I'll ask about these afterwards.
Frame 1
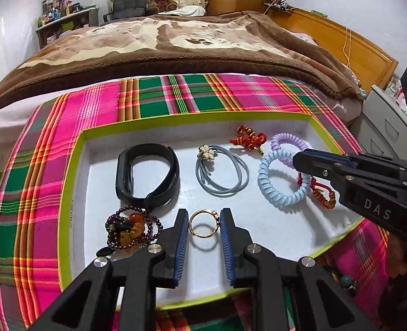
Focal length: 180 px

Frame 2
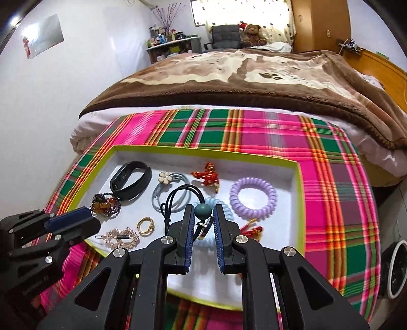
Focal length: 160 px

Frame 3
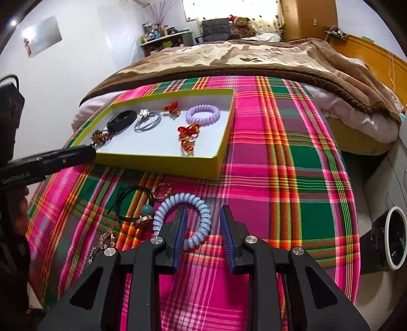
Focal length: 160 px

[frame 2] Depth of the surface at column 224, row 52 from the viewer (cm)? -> 121.0 cm
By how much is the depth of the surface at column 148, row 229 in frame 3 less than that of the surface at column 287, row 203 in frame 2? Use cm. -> 2.0 cm
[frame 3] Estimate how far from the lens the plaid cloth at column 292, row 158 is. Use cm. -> 15.7 cm
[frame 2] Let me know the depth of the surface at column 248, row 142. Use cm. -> 23.1 cm
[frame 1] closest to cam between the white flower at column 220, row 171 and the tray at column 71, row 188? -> The tray
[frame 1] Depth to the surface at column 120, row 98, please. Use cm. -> 22.9 cm
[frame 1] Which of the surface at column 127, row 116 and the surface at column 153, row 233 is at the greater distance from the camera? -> The surface at column 127, row 116
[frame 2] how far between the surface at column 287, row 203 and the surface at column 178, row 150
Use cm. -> 15.0 cm
